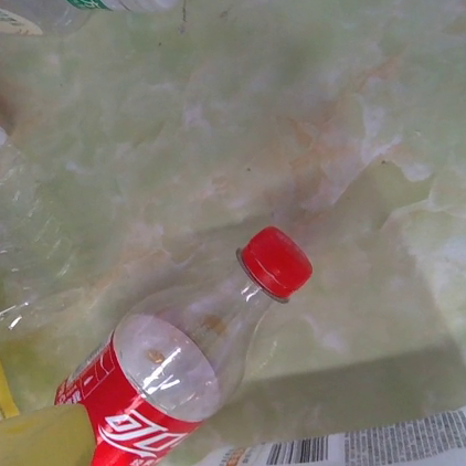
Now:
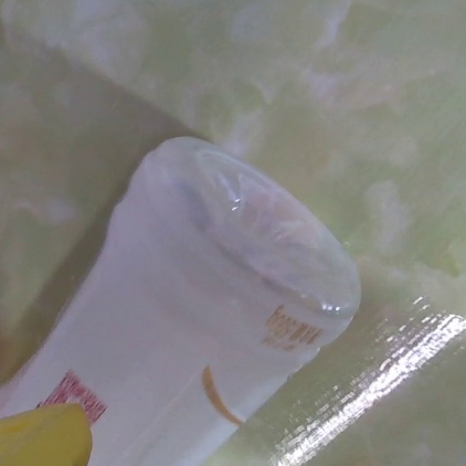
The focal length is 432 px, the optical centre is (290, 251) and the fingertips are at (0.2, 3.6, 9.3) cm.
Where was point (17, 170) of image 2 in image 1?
[322, 298]
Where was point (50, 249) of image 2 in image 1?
[305, 358]
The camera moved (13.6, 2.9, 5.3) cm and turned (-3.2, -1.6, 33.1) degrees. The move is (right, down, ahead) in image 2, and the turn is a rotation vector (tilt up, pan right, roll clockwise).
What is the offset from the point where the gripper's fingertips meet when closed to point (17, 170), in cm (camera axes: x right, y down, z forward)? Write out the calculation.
Same point in image 1: (322, 298)
Lens distortion: small
With the camera's turn undone = (322, 298) rotated by (3.2, 1.6, -33.1) degrees = (347, 247)
Disparity in x = 347 - 17 = 330 px
Pixels from centre = 347 - 290 = 57 px
Depth = (focal length * move right - pixels from centre * move ahead) / disparity = (432 * 13.6 - 57 * 5.3) / 330 = (5875.2 - 302.1) / 330 = 5573.1 / 330 = 16.9 cm
Right of the camera = (x - centre x) * depth / focal length = (17 - 290) * 16.9 / 432 = -10.7 cm
Down from the camera = (y - centre y) * depth / focal length = (170 - 251) * 16.9 / 432 = -3.2 cm
From the fingertips = (right, down, depth) - fingertips = (-10.7, -3.2, 16.9) - (0.2, 3.6, 9.3) = (-10.9, -6.8, 7.6) cm
Between the fingers? no
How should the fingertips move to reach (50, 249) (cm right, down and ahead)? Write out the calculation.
Same point in image 1: (305, 358)
Lens distortion: small
With the camera's turn undone = (305, 358) rotated by (3.2, 1.6, -33.1) degrees = (365, 306)
Disparity in x = 365 - 50 = 315 px
Pixels from centre = 365 - 290 = 75 px
Depth = (focal length * move right - pixels from centre * move ahead) / disparity = (432 * 13.6 - 75 * 5.3) / 315 = (5875.2 - 397.5) / 315 = 5477.7 / 315 = 17.4 cm
Right of the camera = (x - centre x) * depth / focal length = (50 - 290) * 17.4 / 432 = -9.7 cm
Down from the camera = (y - centre y) * depth / focal length = (249 - 251) * 17.4 / 432 = -0.1 cm
From the fingertips = (right, down, depth) - fingertips = (-9.7, -0.1, 17.4) - (0.2, 3.6, 9.3) = (-9.9, -3.7, 8.1) cm
Between the fingers? no
